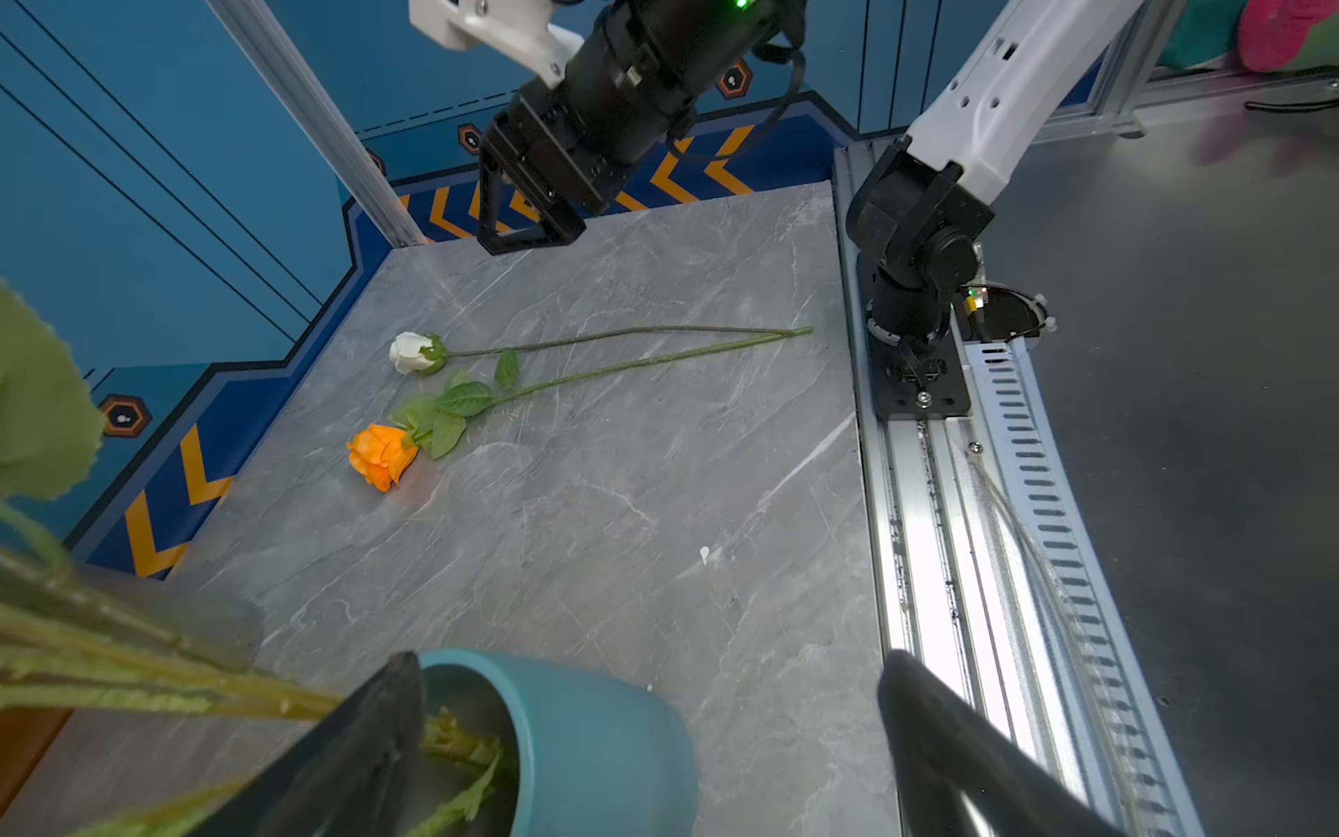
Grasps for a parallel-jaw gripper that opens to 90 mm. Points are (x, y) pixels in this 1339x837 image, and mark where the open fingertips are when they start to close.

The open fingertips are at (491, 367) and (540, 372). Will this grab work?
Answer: Yes

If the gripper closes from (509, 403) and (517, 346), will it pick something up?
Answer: Yes

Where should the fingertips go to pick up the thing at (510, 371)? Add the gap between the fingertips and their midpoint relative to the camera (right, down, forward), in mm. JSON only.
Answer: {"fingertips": [[489, 377], [537, 372]], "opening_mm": 62, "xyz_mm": [-161, -37, 538]}

